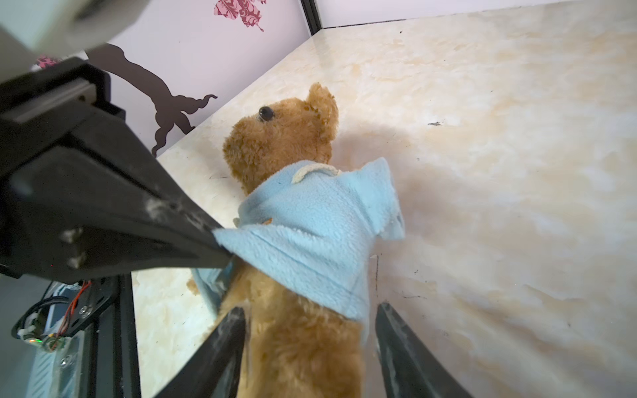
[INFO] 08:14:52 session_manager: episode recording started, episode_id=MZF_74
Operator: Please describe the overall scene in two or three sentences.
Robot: A brown stuffed toy animal wearing a light blue garment lies on a pale, marbled surface. A black robotic gripper reaches in from the left and touches the garment, while two dark fingers are visible at the bottom edge. In the upper left, a white backdrop shows a brown branch design with pink blossoms, and some wiring is visible at the lower left.
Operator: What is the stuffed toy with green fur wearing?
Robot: The toy's fur is brown; it wears a light blue garment.
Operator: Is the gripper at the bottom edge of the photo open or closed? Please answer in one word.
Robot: Open
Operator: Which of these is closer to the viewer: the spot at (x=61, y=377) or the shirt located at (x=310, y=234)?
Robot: the shirt located at (x=310, y=234)
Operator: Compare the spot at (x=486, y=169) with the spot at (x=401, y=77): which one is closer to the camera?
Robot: the spot at (x=486, y=169)
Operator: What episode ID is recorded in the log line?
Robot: The episode ID recorded in the log line is MZF_74.
